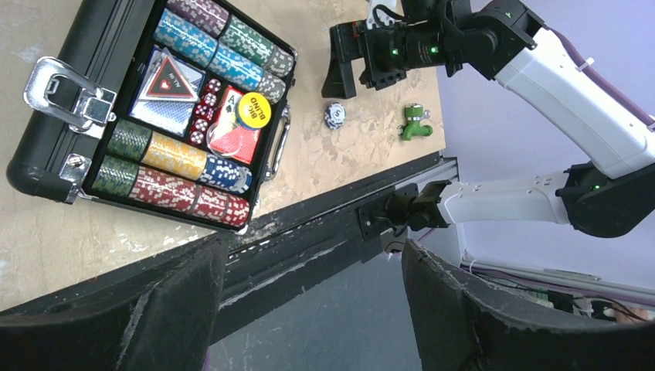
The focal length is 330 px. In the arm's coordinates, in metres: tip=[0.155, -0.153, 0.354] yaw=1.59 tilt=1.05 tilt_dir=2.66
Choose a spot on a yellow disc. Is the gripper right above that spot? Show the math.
Yellow disc: at (253, 106)
Spot straight below the gripper: (149, 212)
Gap right in the image ~ 0.127 m
Gap up in the image ~ 0.147 m
Image right, in the arm's axes = (cos(yaw), sin(yaw)) = (cos(1.59), sin(1.59)) = (-0.019, 1.000)
Image up, in the arm's axes = (-sin(yaw), cos(yaw)) = (-1.000, -0.019)
Move = gap right * image right + gap up * image up = 0.127 * (-0.019, 1.000) + 0.147 * (-1.000, -0.019) = (-0.149, 0.124) m
Goal = tip + move = (0.155, -0.153) + (-0.149, 0.124) = (0.006, -0.029) m
Distance to move = sqrt((-0.149)**2 + 0.124**2) = 0.194 m
Lined up (within 0.02 m)? 0.194 >= 0.02, so no
